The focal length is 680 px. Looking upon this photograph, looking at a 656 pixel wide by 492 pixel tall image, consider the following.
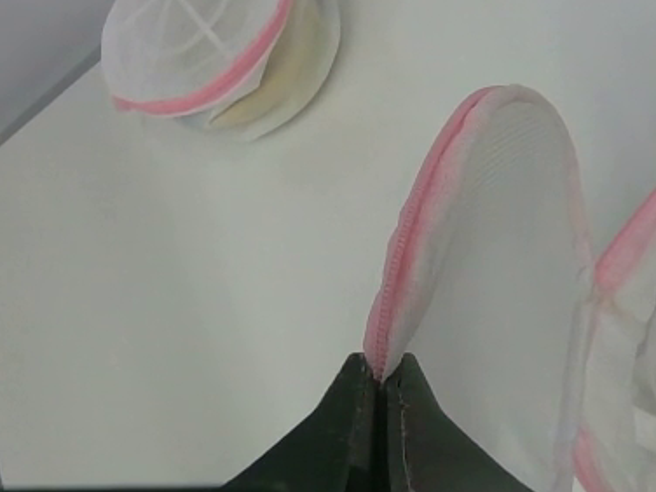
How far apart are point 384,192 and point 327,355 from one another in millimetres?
121

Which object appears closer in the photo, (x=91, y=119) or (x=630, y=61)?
(x=630, y=61)

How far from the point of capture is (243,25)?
0.437 metres

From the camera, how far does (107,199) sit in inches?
24.31

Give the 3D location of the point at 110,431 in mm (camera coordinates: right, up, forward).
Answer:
(-180, -155, 573)

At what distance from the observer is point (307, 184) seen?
1.680 feet

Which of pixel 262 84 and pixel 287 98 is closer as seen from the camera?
pixel 262 84

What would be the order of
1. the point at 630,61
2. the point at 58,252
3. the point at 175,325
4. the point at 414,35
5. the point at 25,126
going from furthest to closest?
the point at 25,126 > the point at 58,252 > the point at 175,325 > the point at 414,35 > the point at 630,61

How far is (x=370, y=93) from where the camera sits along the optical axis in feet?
1.630

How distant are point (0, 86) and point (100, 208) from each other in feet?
0.545

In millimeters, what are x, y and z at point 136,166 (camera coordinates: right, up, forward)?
(-163, 68, 605)

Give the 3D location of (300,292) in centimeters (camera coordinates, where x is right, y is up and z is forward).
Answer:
(-1.9, -3.4, 50.0)

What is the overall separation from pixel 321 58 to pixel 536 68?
15.1 centimetres

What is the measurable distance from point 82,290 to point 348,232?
26.7 centimetres

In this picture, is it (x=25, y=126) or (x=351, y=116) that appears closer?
(x=351, y=116)

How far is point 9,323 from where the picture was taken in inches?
25.88

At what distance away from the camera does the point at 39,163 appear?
67.1cm

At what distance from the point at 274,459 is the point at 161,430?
49.0 cm

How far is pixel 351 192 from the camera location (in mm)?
492

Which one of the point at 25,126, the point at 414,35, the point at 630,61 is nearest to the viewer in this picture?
the point at 630,61

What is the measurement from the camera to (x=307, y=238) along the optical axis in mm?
505

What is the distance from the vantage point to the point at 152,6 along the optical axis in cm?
47.5

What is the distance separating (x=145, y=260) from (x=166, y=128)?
114mm
